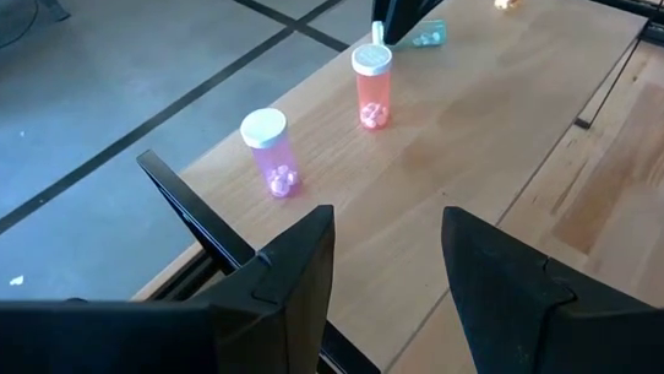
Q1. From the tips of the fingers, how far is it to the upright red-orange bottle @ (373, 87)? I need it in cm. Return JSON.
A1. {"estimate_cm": 17.6}

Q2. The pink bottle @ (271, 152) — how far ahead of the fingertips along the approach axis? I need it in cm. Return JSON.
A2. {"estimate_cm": 12.0}

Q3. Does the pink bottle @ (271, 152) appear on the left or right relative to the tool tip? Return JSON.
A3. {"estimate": "left"}

